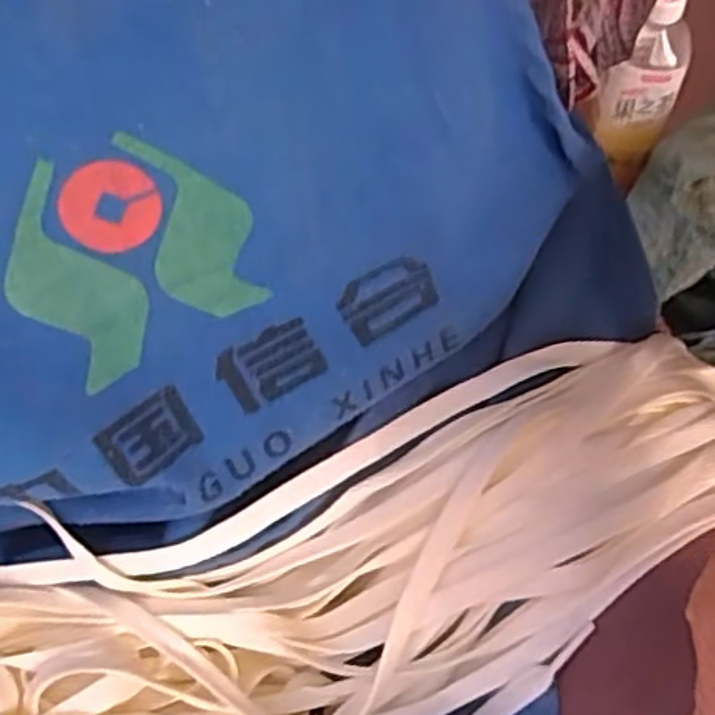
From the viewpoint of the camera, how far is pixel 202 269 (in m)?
0.247

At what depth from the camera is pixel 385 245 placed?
26.1 centimetres

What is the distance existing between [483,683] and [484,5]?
0.199 metres

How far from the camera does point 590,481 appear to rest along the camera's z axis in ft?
0.913

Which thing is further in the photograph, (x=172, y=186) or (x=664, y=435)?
(x=664, y=435)

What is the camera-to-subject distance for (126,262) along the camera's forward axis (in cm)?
24.0

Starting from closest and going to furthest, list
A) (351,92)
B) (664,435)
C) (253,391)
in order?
1. (351,92)
2. (253,391)
3. (664,435)

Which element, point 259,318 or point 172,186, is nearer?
point 172,186

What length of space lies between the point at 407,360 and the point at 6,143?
12.6cm

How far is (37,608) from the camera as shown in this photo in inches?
10.55

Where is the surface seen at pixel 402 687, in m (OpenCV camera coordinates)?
(0.014, 0.107, 0.283)

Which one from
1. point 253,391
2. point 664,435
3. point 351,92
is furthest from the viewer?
point 664,435

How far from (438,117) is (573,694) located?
6.90 inches

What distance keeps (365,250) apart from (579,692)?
149 mm

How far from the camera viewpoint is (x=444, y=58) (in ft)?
0.766

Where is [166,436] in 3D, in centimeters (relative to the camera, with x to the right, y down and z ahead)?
(-5.3, 2.2, 24.9)

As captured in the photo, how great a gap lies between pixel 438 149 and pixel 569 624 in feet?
0.484

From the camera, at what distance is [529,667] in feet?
0.891

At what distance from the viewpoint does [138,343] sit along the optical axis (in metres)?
0.248

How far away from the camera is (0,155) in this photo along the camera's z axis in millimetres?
212

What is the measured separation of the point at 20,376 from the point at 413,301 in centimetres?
11.3

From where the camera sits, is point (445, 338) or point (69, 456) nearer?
point (69, 456)

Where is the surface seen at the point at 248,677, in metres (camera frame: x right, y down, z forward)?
(-0.035, 0.102, 0.280)
